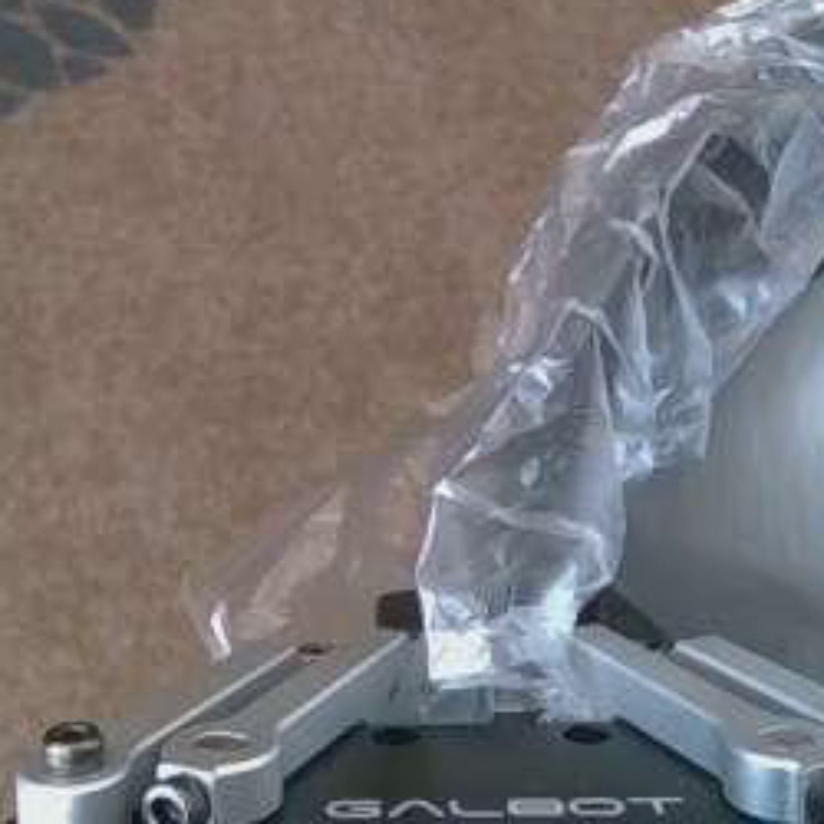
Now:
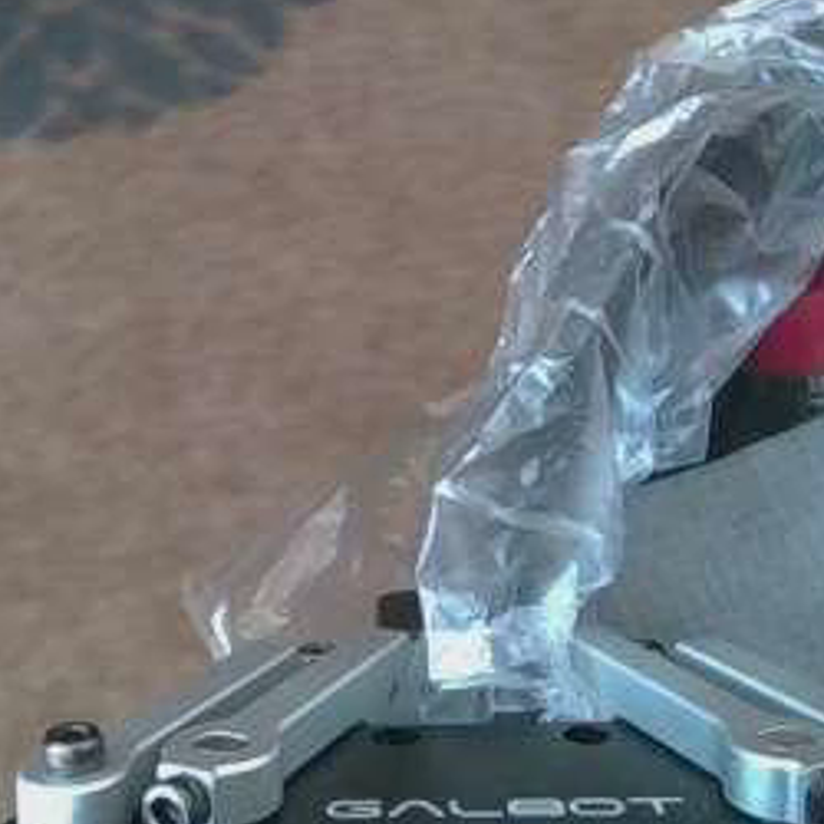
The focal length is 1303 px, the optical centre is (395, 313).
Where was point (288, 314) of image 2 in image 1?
[158, 299]
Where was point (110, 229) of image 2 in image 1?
out of view
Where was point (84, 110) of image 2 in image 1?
out of view
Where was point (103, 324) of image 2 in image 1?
out of view
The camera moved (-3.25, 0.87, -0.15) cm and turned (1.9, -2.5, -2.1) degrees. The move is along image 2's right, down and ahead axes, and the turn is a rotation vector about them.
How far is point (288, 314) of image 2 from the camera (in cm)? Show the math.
Match in image 1: (158, 299)
Lens distortion: small
Corrected for the turn = (158, 299) rotated by (-1.9, 2.5, 2.1) degrees = (216, 335)
Shift in x = 216 - 288 = -72 px
Pixels from centre = 216 - 395 = -179 px
Depth = (focal length * move right - pixels from centre * move ahead) / shift = (1303 * (-3.25) - (-179) * (-0.15)) / (-72) = (-4234.75 - 26.85) / (-72) = -4261.6 / (-72) = 59.2 cm
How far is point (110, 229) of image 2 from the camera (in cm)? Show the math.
Match in image 1: out of view, so can't triangulate
Depth by eye: about 59.6 cm
